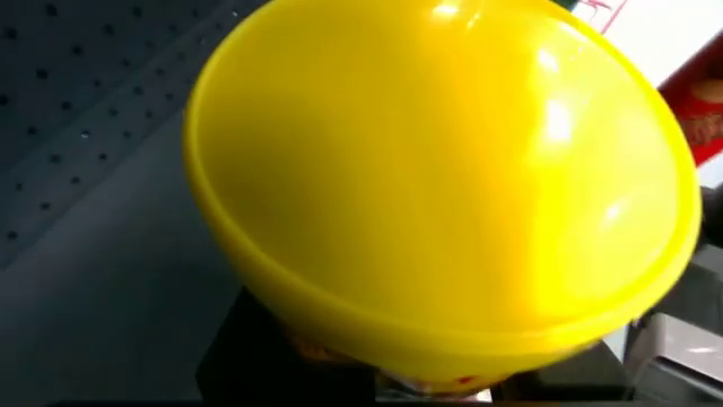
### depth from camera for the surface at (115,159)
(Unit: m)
0.282 m.

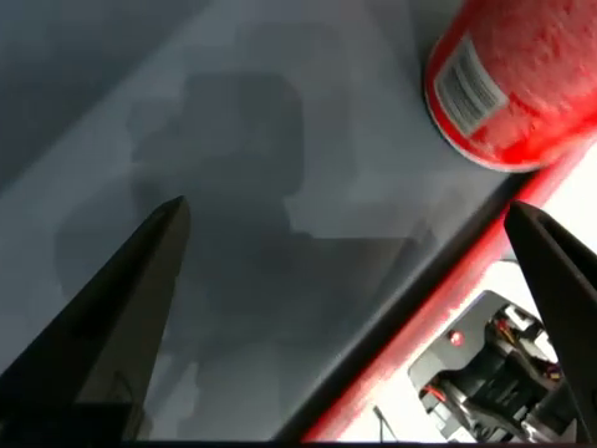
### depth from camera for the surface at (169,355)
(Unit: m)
0.156 m.

